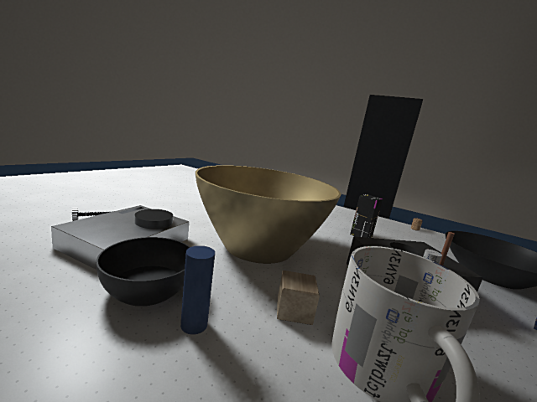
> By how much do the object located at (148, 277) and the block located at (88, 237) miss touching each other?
Around 0.5 cm.
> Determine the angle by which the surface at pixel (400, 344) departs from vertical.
Around 1°.
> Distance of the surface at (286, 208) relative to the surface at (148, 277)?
Around 16.3 cm.
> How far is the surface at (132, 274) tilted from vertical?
Around 89°.
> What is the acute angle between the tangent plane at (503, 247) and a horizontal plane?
Around 57°.
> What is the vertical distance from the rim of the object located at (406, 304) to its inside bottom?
Around 8.2 cm.
